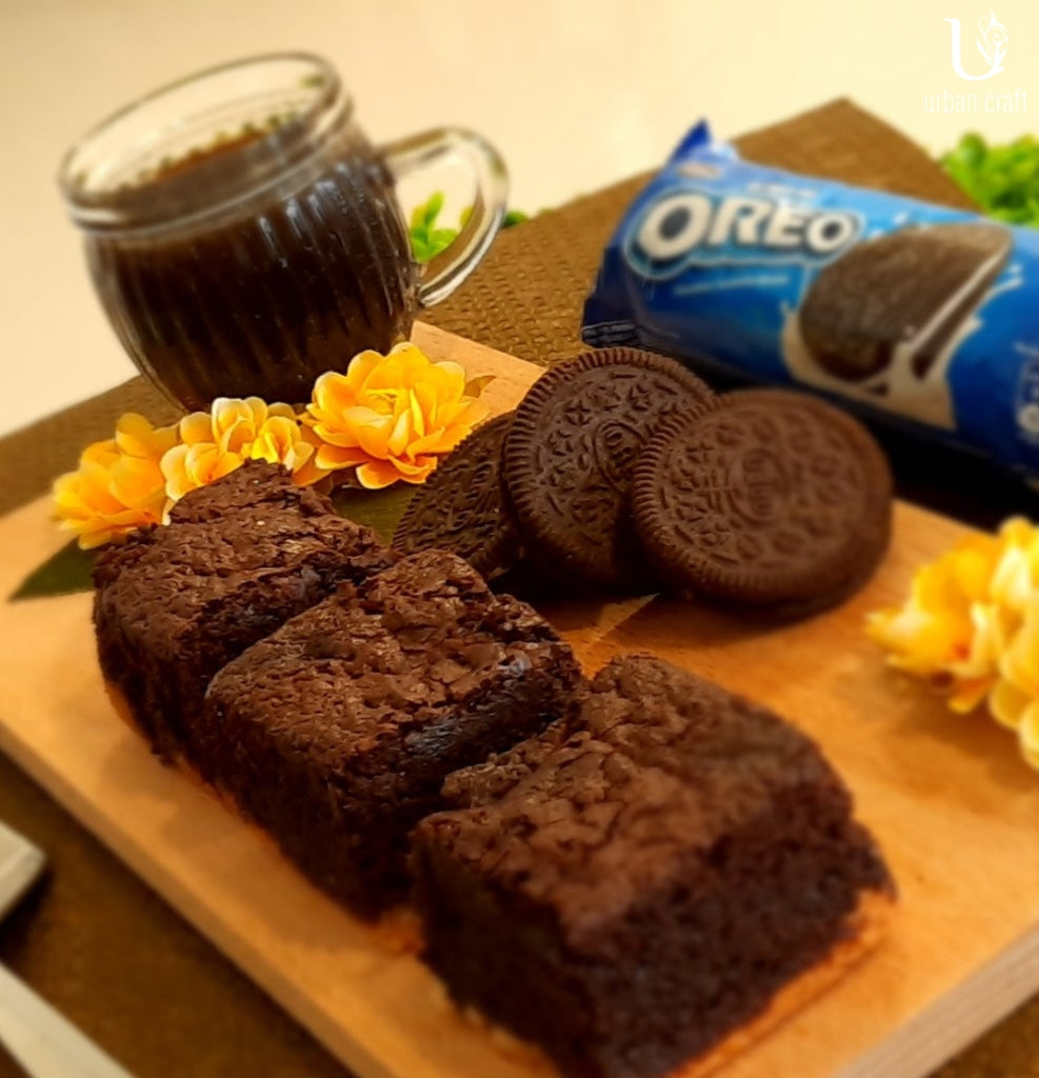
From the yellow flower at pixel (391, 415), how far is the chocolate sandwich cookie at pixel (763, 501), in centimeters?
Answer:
16.7
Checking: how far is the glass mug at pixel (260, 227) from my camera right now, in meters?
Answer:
0.468
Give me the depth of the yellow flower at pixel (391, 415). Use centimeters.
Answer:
50.4
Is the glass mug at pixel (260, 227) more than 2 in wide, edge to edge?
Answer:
yes
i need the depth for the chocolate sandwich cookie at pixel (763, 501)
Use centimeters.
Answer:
35.5
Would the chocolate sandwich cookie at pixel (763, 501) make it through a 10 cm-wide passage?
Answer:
yes
